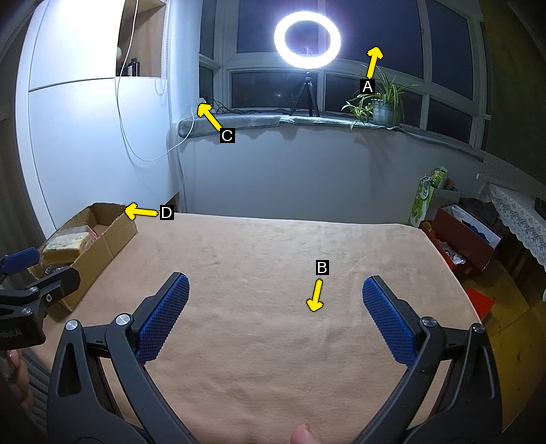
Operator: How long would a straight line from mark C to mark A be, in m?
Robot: approximately 1.342 m
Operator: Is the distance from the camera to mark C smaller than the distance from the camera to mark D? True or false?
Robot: false
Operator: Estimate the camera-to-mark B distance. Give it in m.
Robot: approximately 0.264 m
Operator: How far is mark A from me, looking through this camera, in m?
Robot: approximately 1.072 m
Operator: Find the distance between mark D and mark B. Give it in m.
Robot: approximately 0.397 m
